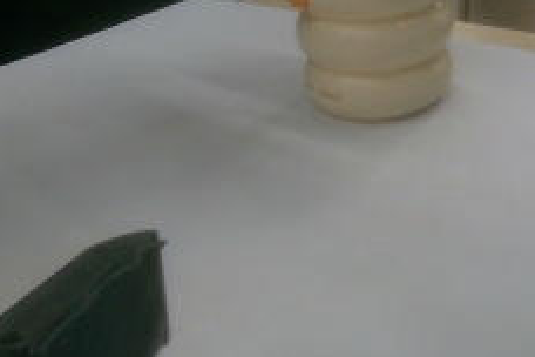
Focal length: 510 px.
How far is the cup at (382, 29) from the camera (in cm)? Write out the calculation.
Physical size ≈ 9.7 cm
Edges: (296, 29), (451, 29)
Apparent size = 451 − 296 = 155 px
Depth = focal length × physical size / apparent size = 510 × 9.7 / 155 = 31.9 cm
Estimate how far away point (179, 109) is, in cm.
38.5
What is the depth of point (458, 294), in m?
0.213
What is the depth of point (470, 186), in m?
0.271
